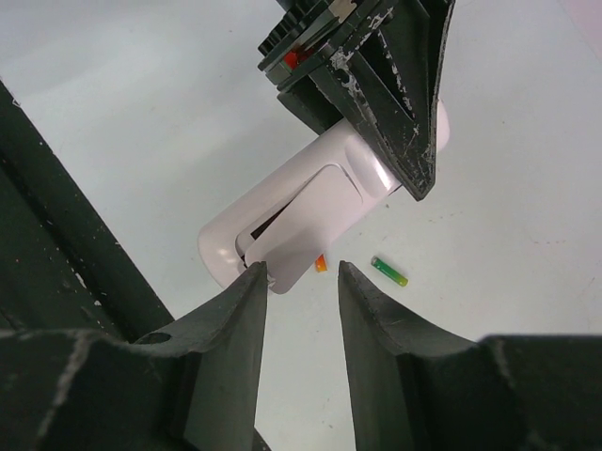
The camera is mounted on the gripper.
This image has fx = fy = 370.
Prompt: Which one is farther, camera-wise: the point at (281, 190) or the point at (213, 341)? Reply in plain English.
Response: Of the two, the point at (281, 190) and the point at (213, 341), the farther is the point at (281, 190).

Prompt: Checking: how far is the point at (399, 205) from my camera right now in centimetres? Reply in plain English.
Response: The distance between the camera and the point at (399, 205) comes out to 41.6cm.

Prompt: Would you say the point at (193, 146) sits under 70cm away from the camera? (Y/N)
Response: Y.

Prompt: which one is more distant the point at (214, 35) or the point at (307, 99)
Reply in plain English.
Response: Between the point at (307, 99) and the point at (214, 35), the one that lies farther from the camera is the point at (214, 35).

Prompt: How far away does the point at (71, 55) sit from the point where this was shot in centimetres? Reply in plain English.
Response: The distance between the lens and the point at (71, 55) is 34.8cm.

